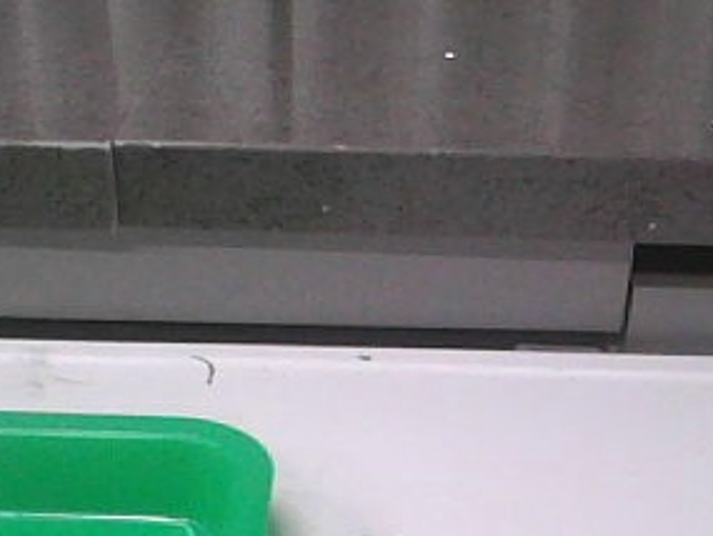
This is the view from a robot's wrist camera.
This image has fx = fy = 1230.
(1) What's the range from the camera to the spot at pixel (243, 464), in metres? Format: JSON
Solution: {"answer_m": 0.408}
(2) What's the spatial distance between the spot at pixel (464, 442) and the spot at pixel (108, 254), in metres? Format: JSON
Solution: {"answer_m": 0.180}
(3) How far does the spot at pixel (143, 244) lie from the point of view of this shot, in metres? Format: JSON
Solution: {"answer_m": 0.543}
(4) Based on this photo, what's the distance between the spot at pixel (571, 356) and the spot at pixel (376, 442), in metres? Format: JSON
Solution: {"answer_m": 0.117}
(5) what is distance of the spot at pixel (108, 254) to the camera
(Unit: metres) Format: JSON
Solution: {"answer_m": 0.545}
(6) Straight-line distance, the spot at pixel (371, 291) to the spot at pixel (143, 244), in metres? Format: JSON
Solution: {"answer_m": 0.104}
